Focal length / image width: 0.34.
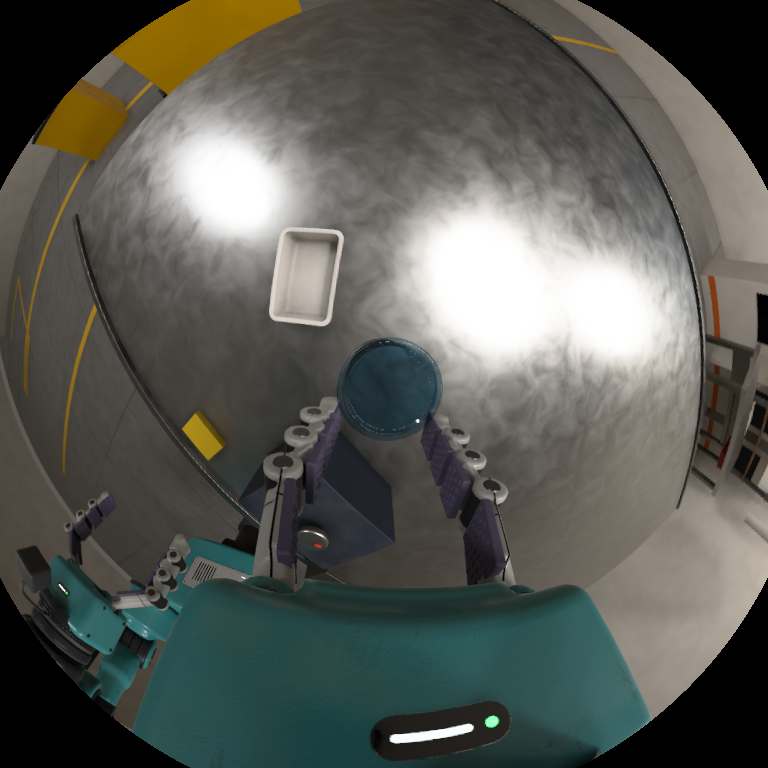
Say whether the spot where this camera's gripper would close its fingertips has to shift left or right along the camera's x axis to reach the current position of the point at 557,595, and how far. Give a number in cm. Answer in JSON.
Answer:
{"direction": "right", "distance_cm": 3.6}

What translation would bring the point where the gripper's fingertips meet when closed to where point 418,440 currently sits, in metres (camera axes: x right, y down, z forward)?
(0.056, 0.062, 0.263)

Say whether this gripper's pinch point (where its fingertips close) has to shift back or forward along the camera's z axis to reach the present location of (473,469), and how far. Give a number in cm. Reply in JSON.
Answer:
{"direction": "back", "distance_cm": 4.1}

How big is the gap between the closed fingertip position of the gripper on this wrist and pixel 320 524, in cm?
23.4

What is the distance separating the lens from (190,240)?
29.7 centimetres

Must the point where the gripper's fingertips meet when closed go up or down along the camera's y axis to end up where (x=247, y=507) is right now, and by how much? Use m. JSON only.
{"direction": "down", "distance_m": 0.140}

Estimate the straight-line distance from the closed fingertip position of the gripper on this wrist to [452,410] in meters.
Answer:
0.27

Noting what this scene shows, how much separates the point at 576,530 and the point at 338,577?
67.2 cm

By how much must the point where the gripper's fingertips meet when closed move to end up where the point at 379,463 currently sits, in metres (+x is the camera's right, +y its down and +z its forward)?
(-0.007, 0.104, 0.275)

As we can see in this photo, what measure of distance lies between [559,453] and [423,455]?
294 mm

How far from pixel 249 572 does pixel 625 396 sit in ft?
3.29

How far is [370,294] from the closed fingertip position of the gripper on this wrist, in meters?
0.25

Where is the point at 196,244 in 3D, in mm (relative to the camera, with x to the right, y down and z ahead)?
(-305, -227, 301)

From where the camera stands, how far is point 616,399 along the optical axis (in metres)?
0.40

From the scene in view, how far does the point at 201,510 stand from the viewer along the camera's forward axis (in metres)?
1.58

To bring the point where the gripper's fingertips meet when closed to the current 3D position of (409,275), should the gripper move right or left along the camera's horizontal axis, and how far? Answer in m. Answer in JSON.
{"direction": "right", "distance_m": 0.035}

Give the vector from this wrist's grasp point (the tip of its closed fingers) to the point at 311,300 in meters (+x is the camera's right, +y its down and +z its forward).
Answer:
(-0.100, -0.145, 0.190)

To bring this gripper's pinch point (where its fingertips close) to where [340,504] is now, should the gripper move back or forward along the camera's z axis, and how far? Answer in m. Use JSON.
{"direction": "forward", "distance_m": 0.142}

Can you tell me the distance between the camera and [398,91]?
0.745ft

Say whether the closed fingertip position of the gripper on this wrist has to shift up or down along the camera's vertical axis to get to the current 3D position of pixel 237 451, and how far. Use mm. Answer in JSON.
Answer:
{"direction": "down", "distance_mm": 95}
